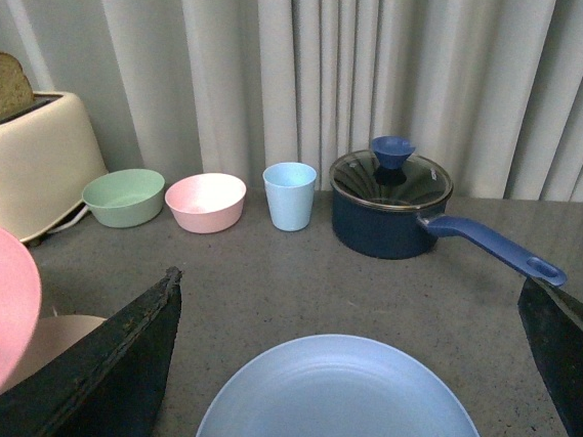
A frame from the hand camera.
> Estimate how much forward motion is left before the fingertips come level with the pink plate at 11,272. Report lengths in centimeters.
17.6 cm
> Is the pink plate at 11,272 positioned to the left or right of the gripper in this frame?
left
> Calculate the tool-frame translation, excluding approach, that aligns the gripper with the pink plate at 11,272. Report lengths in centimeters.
25.4 cm left, 14.9 cm down
